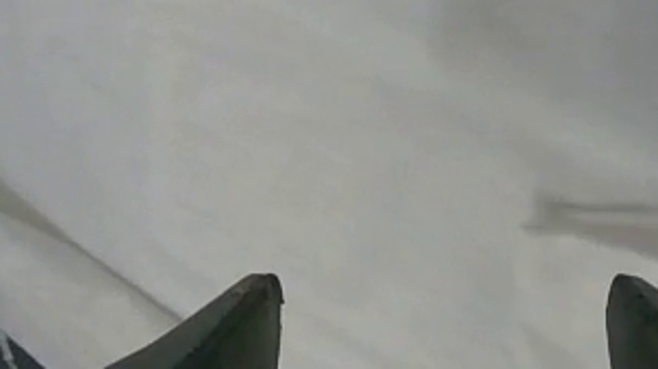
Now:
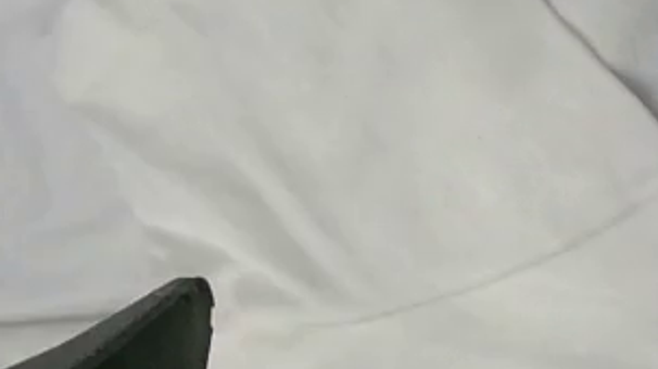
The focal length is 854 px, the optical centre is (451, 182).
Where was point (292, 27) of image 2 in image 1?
out of view
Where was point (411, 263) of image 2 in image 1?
out of view
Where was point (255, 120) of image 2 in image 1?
out of view
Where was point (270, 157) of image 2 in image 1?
out of view
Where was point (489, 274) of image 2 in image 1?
out of view
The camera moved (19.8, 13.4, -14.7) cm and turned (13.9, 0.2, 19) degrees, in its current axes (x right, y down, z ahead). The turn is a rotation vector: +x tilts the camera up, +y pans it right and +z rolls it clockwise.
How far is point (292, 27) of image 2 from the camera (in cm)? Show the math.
Same point in image 1: out of view, so can't triangulate
Depth by eye ≈ 30.4 cm
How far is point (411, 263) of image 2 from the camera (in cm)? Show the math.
Same point in image 1: out of view, so can't triangulate
Depth by eye ≈ 32.4 cm
